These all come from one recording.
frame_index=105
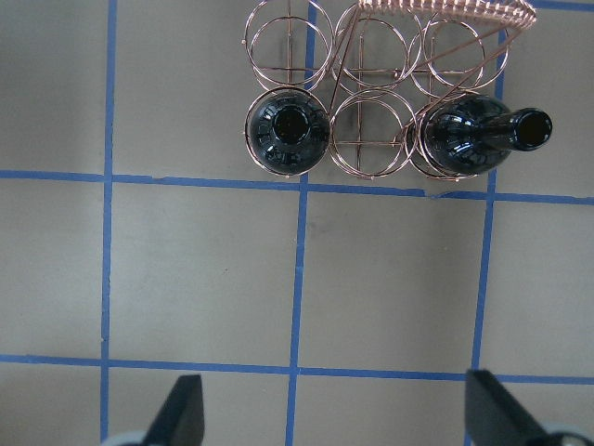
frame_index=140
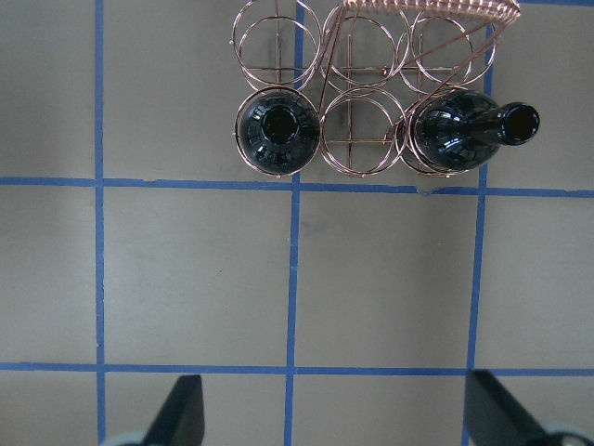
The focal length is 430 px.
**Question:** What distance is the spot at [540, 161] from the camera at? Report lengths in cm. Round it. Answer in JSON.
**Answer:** {"result_cm": 54}

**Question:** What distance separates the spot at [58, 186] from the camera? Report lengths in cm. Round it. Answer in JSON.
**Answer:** {"result_cm": 53}

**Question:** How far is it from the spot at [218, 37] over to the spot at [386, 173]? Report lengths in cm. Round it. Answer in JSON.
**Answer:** {"result_cm": 26}

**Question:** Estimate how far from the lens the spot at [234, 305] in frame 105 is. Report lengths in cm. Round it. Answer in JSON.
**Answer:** {"result_cm": 55}

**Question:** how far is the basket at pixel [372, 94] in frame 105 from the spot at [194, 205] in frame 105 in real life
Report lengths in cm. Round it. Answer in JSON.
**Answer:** {"result_cm": 26}

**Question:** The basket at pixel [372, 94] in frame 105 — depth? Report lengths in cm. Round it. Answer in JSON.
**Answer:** {"result_cm": 53}

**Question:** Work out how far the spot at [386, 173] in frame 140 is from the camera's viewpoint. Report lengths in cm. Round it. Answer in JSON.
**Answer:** {"result_cm": 54}

